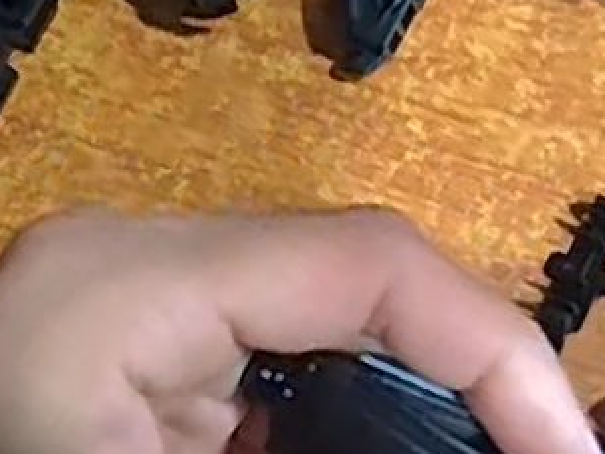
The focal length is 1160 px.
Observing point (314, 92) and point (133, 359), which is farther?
point (314, 92)

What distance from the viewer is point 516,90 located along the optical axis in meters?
0.264

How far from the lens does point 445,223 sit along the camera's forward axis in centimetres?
25.3

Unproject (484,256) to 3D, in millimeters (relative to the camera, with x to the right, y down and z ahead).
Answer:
(40, 6, 249)

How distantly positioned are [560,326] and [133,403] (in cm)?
12.4

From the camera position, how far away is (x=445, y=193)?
25.6 centimetres

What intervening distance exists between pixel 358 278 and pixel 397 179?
12.2 centimetres

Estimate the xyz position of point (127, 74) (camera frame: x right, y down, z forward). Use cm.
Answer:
(-4.1, -3.6, 27.0)

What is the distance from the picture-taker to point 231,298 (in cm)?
13.6

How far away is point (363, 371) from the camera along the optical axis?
0.157m

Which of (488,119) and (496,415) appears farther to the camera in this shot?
(488,119)

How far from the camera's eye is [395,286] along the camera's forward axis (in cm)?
14.0

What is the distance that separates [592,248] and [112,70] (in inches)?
4.61

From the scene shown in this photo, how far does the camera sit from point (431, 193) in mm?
256

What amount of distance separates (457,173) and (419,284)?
121mm

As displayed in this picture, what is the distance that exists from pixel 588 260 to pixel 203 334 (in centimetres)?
12.9

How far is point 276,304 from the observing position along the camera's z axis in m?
0.137

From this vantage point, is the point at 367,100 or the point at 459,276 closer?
the point at 459,276

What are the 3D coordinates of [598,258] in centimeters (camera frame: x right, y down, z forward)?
(6.2, 0.7, 24.2)

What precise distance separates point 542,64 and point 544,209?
37mm

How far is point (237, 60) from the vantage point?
0.889ft
